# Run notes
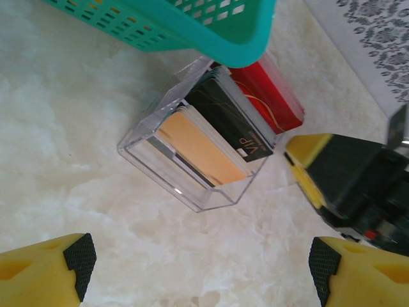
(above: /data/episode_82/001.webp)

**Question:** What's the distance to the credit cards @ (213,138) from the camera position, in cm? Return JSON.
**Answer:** {"estimate_cm": 19.6}

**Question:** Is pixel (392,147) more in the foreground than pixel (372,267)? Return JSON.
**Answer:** {"estimate": false}

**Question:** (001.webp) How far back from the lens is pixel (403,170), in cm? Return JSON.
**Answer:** {"estimate_cm": 17.8}

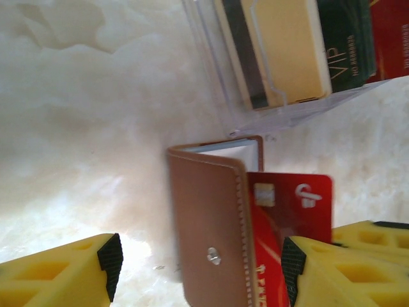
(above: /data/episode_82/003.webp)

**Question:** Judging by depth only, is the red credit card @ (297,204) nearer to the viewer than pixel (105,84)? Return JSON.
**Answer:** {"estimate": true}

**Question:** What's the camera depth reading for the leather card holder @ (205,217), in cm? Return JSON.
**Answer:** {"estimate_cm": 13.7}

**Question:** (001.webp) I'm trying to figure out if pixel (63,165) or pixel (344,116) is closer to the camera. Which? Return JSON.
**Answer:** {"estimate": "pixel (63,165)"}

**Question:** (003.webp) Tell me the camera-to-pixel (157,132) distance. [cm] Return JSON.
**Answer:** {"estimate_cm": 16.3}

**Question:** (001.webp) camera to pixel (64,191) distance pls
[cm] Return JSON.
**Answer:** {"estimate_cm": 18.7}

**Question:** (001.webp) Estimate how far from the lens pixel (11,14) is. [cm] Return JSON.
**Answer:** {"estimate_cm": 16.9}

